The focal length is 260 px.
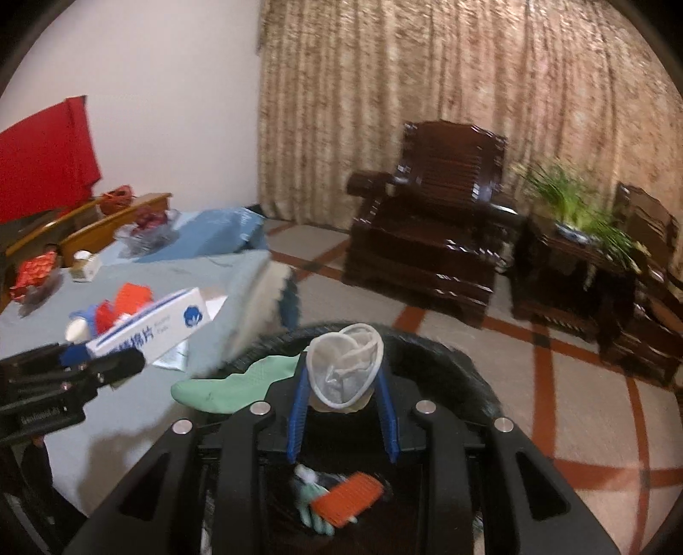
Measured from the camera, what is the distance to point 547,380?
822 mm

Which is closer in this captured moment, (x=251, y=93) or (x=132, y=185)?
(x=132, y=185)

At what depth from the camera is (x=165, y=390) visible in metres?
0.271

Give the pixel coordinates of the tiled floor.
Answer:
[598,427]

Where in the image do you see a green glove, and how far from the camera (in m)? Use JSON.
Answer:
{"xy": [231, 384], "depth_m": 0.150}

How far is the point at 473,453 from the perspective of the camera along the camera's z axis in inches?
2.46

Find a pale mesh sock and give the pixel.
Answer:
[346,369]

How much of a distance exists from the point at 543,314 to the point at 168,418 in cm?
157.4

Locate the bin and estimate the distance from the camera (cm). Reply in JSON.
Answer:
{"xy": [448, 367], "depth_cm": 29.3}

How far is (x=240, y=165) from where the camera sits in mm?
2206

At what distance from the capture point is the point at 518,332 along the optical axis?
1103 mm

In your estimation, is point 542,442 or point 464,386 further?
point 542,442

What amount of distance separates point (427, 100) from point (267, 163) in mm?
1649

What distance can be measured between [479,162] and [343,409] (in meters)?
1.732

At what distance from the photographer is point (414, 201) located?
160.2cm

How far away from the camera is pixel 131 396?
0.251 m

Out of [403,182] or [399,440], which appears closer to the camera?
[399,440]

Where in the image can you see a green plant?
[576, 205]

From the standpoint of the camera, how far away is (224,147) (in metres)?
1.954

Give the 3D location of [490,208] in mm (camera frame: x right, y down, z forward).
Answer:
(606, -336, 908)

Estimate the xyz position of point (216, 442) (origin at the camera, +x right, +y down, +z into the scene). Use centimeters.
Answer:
(-3.9, 4.7, 6.4)

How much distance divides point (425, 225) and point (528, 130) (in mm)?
1060
